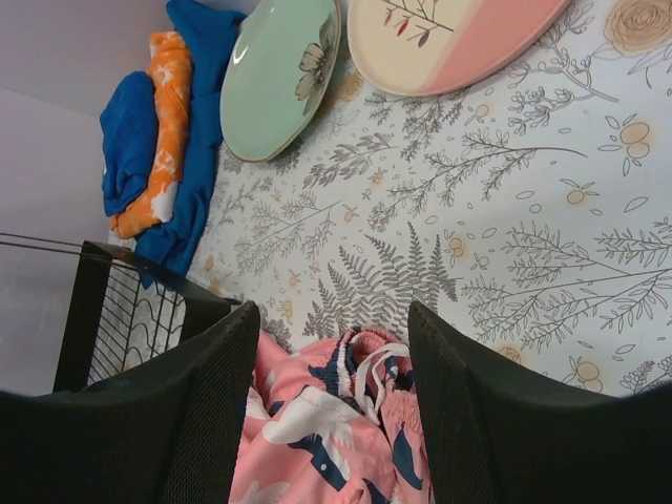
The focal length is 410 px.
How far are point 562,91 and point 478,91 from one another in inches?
2.23

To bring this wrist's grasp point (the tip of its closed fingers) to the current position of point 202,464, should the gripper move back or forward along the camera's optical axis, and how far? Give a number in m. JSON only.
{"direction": "back", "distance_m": 0.063}

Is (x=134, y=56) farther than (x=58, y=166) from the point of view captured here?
No

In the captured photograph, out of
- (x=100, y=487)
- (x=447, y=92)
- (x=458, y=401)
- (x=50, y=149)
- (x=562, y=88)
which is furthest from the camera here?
(x=50, y=149)

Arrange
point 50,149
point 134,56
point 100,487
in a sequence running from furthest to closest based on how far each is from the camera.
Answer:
point 50,149 > point 134,56 > point 100,487

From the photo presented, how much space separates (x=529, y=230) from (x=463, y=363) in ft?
0.624

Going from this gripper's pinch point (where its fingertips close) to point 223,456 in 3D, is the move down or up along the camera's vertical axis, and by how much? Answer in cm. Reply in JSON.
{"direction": "down", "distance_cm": 3.0}

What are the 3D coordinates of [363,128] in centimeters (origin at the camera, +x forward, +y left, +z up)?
(36.0, -2.4, 11.2)

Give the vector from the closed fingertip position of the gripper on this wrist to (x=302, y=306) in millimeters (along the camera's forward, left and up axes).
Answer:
(235, 30, -27)

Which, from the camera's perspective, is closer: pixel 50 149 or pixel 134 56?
pixel 134 56

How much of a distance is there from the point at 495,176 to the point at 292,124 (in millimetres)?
224

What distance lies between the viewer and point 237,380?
115mm

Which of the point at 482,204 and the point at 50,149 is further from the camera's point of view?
the point at 50,149

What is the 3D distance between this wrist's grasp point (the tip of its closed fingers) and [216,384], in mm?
60

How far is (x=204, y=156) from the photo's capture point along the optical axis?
52.3 cm

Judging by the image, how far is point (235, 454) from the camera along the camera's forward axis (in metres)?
0.114

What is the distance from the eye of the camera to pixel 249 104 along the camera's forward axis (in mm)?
470

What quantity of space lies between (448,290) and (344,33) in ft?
0.881

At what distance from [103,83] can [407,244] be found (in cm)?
69.3

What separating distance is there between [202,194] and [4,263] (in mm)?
465

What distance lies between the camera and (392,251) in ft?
1.056

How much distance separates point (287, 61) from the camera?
439mm

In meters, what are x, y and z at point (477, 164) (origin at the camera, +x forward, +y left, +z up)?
(0.281, -0.096, 0.063)

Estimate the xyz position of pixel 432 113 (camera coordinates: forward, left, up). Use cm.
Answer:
(31.1, -7.2, 10.8)

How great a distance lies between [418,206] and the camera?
0.310 m

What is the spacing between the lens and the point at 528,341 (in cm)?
24.3

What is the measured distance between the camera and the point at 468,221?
280mm
